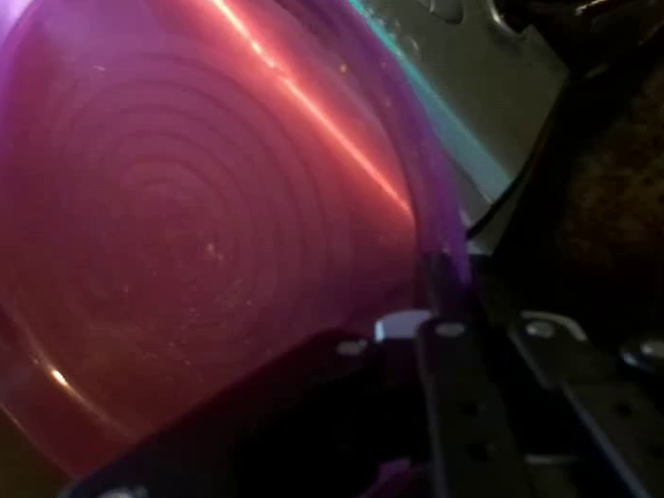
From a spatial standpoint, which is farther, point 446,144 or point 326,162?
point 446,144

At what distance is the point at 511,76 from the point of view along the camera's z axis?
23.4cm

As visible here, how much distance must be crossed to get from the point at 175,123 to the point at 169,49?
0.020 metres

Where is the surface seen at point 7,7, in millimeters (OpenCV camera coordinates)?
(-86, -64, 182)

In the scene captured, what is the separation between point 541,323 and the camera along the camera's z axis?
0.130m

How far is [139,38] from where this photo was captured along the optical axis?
0.179 m

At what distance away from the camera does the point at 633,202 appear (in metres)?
0.514

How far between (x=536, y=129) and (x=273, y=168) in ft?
0.312

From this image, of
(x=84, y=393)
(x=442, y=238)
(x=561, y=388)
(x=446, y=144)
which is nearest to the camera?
(x=561, y=388)

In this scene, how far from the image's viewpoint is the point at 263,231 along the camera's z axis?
190 millimetres

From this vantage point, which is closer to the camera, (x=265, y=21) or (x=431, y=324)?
(x=431, y=324)

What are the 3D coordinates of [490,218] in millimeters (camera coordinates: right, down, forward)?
(47, -9, 207)

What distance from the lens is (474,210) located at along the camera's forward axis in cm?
19.9

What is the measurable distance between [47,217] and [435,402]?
5.94 inches

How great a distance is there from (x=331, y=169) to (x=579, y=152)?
382 mm

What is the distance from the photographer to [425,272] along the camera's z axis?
6.24 inches

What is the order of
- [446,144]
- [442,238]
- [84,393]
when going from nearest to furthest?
[442,238] → [446,144] → [84,393]

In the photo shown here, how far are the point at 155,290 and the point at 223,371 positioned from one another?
0.031 m

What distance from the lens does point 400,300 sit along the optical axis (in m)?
0.180

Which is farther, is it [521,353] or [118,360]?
[118,360]

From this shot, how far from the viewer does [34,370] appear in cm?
22.2

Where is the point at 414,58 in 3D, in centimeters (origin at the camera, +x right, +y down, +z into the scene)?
(2.4, -5.6, 20.3)

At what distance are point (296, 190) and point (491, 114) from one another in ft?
0.236
